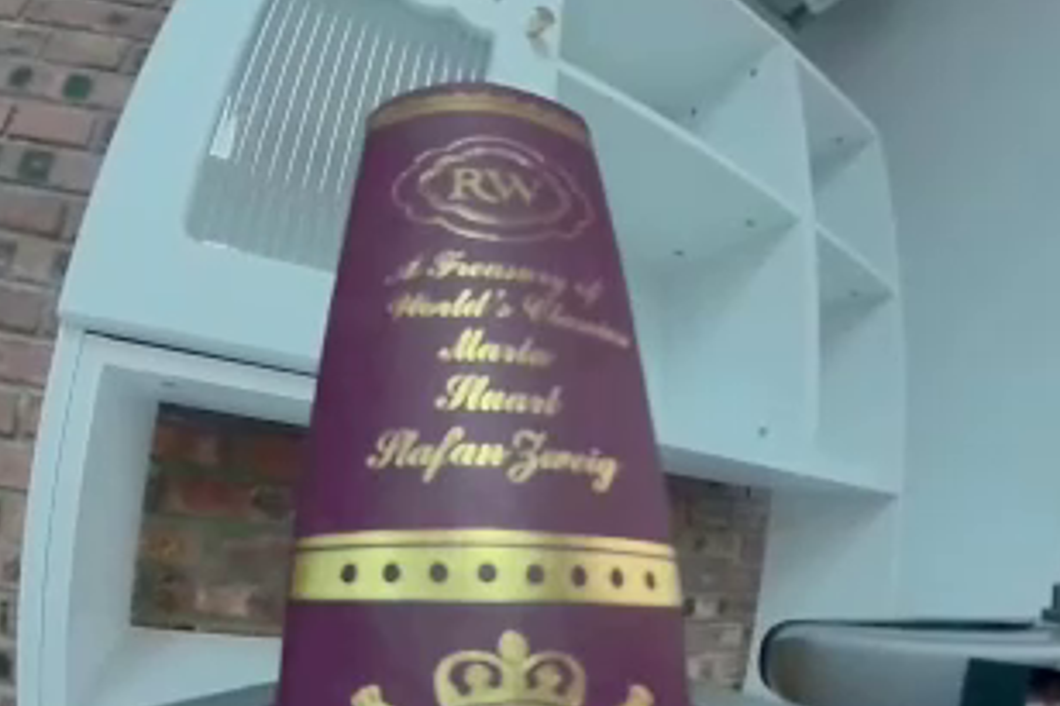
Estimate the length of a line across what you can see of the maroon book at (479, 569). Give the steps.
True span ≈ 5.7 cm
Endpoints: (294, 569), (676, 569)
Span in the image = 676 − 294 = 382 px
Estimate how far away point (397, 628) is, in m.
0.064
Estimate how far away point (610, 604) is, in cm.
6.5
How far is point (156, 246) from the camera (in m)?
0.269
